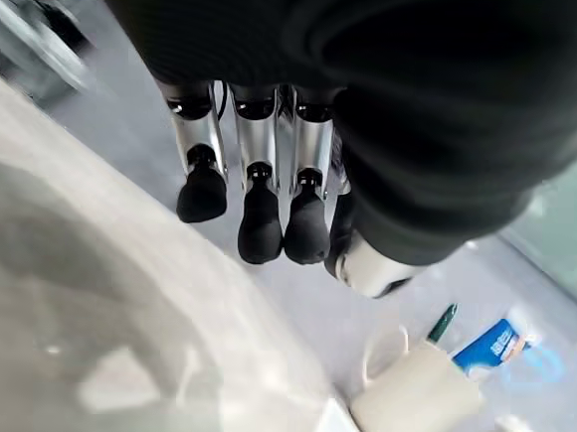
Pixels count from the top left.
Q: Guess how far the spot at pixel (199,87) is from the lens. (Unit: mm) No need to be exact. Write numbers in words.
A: One hundred fourteen millimetres.
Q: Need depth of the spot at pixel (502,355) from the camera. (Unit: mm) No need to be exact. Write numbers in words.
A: Three hundred eighty millimetres.
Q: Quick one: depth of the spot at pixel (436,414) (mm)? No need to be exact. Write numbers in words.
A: Three hundred sixty-five millimetres.
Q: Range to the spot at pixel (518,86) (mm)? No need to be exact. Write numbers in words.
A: Forty-seven millimetres.
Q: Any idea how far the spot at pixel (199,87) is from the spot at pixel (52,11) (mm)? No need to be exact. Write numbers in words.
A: Seven hundred sixty-nine millimetres.
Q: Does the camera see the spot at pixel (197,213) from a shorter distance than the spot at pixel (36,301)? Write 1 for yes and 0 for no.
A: 0
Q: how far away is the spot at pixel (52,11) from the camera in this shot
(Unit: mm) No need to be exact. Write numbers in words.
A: Six hundred thirty-five millimetres.
